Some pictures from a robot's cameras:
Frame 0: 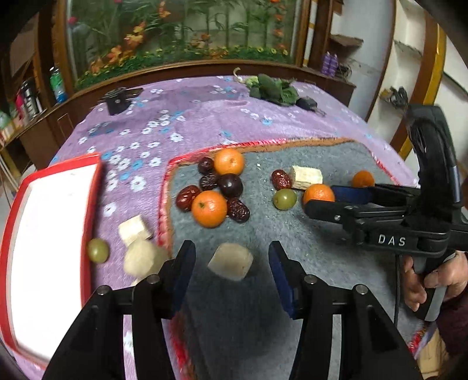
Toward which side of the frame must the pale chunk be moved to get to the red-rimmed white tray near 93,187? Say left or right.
Left
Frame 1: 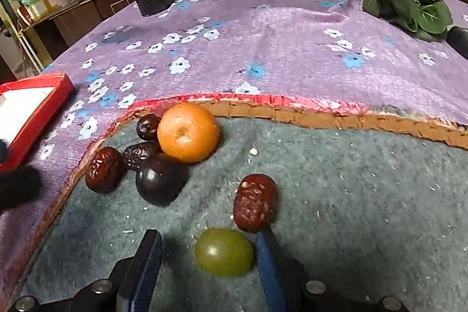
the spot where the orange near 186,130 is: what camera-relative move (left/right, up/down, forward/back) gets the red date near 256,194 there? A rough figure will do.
34 mm left, then 34 mm up, then 25 mm forward
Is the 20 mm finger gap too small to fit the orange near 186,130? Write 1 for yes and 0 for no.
1
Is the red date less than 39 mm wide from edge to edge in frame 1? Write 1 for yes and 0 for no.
1
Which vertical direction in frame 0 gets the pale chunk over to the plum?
Up
